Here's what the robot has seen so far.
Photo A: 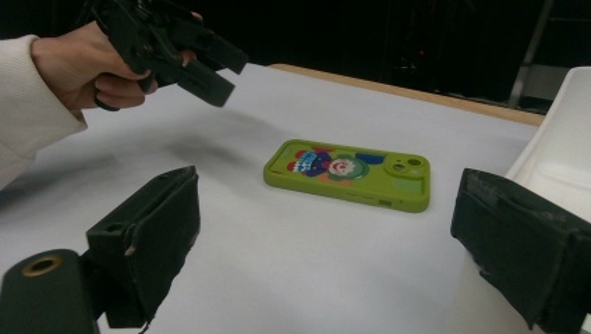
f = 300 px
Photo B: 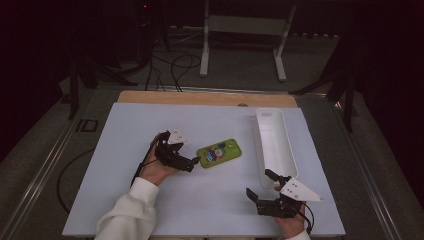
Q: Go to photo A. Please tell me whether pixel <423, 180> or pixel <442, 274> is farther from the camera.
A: Pixel <423, 180>.
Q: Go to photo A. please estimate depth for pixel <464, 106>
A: 47.6 centimeters.
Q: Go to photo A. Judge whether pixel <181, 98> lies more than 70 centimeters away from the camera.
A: Nope.
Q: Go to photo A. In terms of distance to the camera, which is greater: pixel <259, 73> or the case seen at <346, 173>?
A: Pixel <259, 73>.
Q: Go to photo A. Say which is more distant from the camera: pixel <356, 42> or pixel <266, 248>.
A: Pixel <356, 42>.
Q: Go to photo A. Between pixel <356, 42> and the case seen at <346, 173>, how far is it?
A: 139.7 centimeters.
